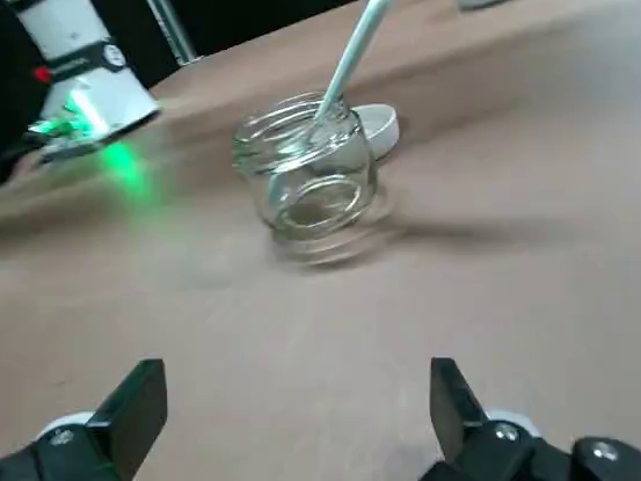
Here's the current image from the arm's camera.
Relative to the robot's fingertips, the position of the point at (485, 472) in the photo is lower.
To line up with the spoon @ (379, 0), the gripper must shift right.
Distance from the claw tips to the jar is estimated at 13.3 cm.
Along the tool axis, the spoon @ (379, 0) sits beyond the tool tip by 8.1 cm.
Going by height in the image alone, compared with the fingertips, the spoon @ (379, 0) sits higher.
